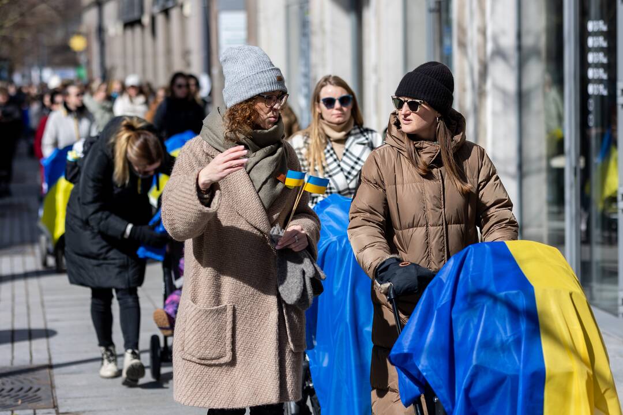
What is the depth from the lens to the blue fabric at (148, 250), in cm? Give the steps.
Edges: (159, 207), (148, 259)
True size across the line of sight ≈ 31.7 cm
Size in pixels = √((159 − 148)² + (259 − 207)²) = 53 px
Focal length ≈ 2090 px
Distance from the camera = focal length × true size ÷ size in pixels = 2090 × 31.7 ÷ 53 = 1250.1 cm
